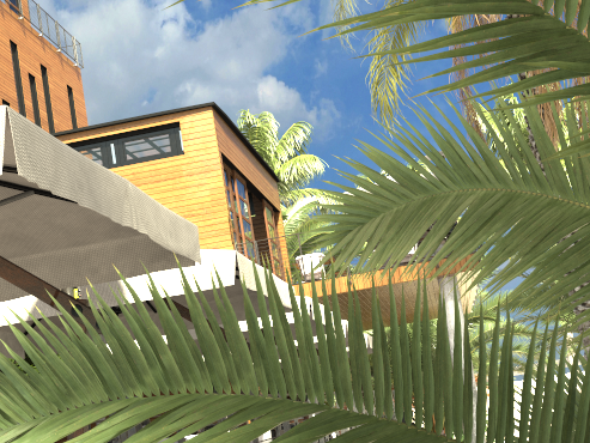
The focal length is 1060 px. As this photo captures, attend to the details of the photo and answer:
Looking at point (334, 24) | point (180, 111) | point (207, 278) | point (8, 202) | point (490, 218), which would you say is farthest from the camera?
point (180, 111)

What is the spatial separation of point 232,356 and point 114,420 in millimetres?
249

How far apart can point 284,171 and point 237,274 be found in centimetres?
3621

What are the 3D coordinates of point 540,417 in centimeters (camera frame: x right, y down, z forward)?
(40, 32, 171)

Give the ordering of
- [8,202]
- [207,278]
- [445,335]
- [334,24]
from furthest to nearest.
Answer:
[207,278] > [8,202] > [445,335] > [334,24]

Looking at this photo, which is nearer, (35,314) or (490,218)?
(490,218)

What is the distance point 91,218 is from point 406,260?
17.3 metres

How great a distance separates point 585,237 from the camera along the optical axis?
7.80 feet

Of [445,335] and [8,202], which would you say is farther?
[8,202]

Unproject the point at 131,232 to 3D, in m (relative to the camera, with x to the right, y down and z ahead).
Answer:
(-0.85, 0.06, 5.53)

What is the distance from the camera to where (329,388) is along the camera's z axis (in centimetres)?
182

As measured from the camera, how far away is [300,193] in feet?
154

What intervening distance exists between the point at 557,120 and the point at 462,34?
1.23m

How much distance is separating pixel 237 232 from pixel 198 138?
7.50 feet

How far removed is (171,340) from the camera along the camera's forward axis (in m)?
1.99

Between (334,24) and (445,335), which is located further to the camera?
(445,335)

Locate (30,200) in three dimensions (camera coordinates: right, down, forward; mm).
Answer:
(-1271, -98, 5137)

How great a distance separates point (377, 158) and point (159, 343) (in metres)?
1.24

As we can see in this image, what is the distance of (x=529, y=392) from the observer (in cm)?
176

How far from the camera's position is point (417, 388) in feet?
5.86

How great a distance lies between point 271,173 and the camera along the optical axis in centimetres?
2765

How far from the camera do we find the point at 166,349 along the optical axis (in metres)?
1.97

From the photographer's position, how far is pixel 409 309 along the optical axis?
1059 inches
